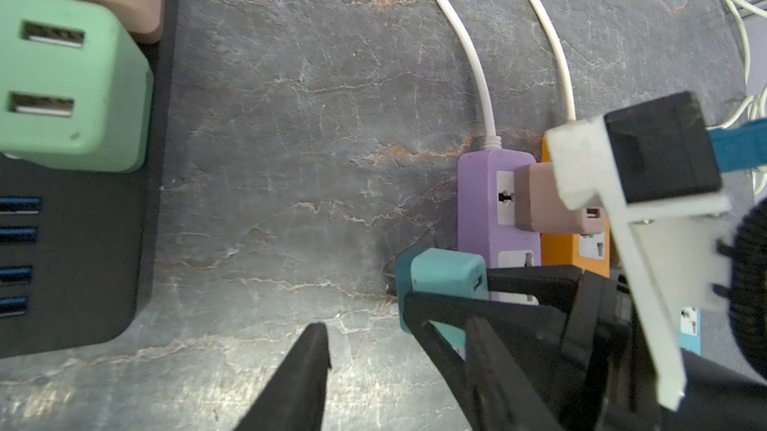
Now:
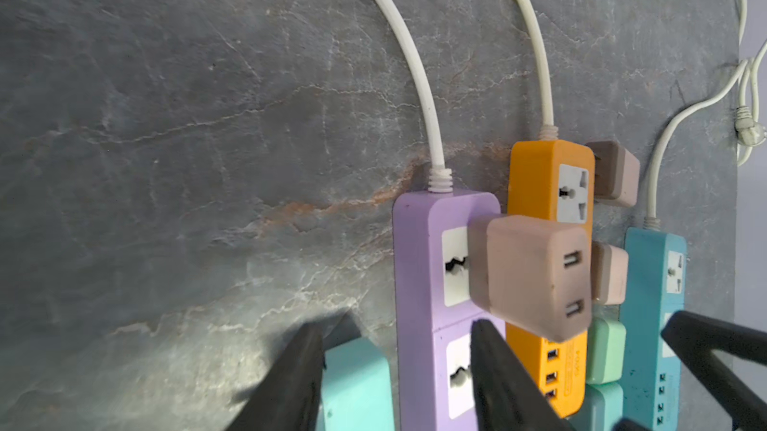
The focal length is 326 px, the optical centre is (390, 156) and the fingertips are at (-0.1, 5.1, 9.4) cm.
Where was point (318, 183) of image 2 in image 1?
[410, 136]
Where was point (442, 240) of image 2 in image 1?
[496, 176]
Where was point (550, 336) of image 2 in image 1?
[575, 228]
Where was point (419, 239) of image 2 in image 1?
[480, 177]
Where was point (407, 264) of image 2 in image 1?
[470, 198]
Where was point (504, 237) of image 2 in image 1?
[541, 174]
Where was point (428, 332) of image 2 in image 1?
[486, 239]
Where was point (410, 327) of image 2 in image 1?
[471, 242]
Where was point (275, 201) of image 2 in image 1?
[385, 143]
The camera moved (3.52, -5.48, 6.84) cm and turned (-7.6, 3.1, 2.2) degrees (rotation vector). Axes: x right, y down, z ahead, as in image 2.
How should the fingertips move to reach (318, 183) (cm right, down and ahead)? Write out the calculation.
Same point in image 1: (410, 136)
Lens distortion: small
Corrected for the turn = (410, 136) rotated by (7.6, -3.1, -2.2) degrees = (391, 92)
Shift in y = 92 - 183 = -91 px
Pixels from centre = 92 - 156 = -64 px
Depth = (focal length * move down - pixels from centre * move ahead) / shift = (326 * (-5.48) - (-64) * 6.84) / (-91) = (-1786.48 - (-437.76)) / (-91) = -1348.72 / (-91) = 14.8 cm
Right of the camera = (x - centre x) * depth / focal length = (318 - 390) * 14.8 / 326 = -3.3 cm
Down from the camera = (y - centre y) * depth / focal length = (183 - 156) * 14.8 / 326 = 1.2 cm
From the fingertips = (right, down, depth) - fingertips = (-3.3, 1.2, 14.8) - (-0.1, 5.1, 9.4) = (-3.2, -3.9, 5.4) cm
If I closed now, would that point be between the fingertips? no
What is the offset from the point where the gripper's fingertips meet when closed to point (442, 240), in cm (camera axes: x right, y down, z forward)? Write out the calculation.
Same point in image 1: (496, 176)
Lens distortion: small
Corrected for the turn = (496, 176) rotated by (7.6, -3.1, -2.2) degrees = (477, 129)
Shift in y = 129 - 240 = -111 px
Pixels from centre = 129 - 156 = -27 px
Depth = (focal length * move down - pixels from centre * move ahead) / shift = (326 * (-5.48) - (-27) * 6.84) / (-111) = (-1786.48 - (-184.68)) / (-111) = -1601.8 / (-111) = 14.4 cm
Right of the camera ~ 2.3 cm
Down from the camera ~ 3.5 cm
From the fingertips = (right, down, depth) - fingertips = (2.3, 3.5, 14.4) - (-0.1, 5.1, 9.4) = (2.4, -1.6, 5.0) cm
If I closed now, would that point be between the fingertips? no
